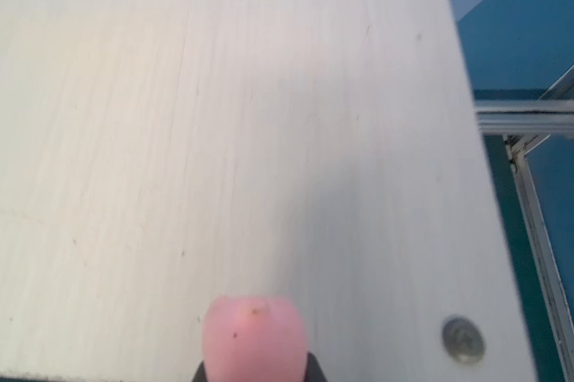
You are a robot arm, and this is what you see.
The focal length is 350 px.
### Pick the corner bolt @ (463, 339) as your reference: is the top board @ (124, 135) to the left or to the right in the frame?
left

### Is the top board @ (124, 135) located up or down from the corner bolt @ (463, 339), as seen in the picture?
up

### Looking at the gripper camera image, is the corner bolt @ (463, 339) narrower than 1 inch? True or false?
true

